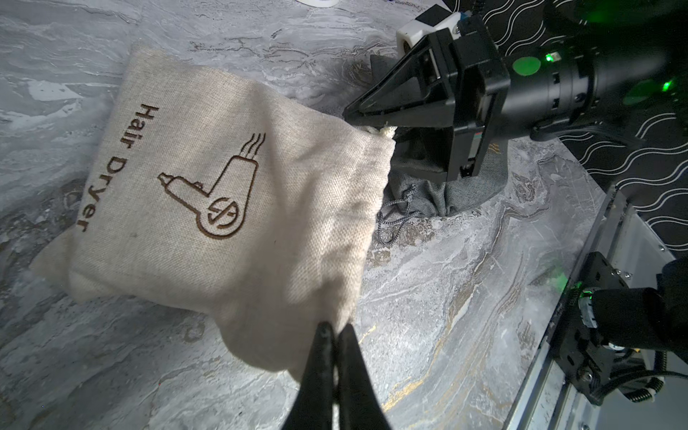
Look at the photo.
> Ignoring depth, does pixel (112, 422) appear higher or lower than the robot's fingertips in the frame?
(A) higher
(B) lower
B
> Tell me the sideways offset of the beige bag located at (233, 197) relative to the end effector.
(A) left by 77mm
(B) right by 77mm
A
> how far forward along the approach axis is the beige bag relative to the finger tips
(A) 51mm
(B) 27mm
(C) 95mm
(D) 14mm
C
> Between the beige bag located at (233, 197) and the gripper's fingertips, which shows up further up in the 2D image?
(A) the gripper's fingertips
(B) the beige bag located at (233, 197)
B
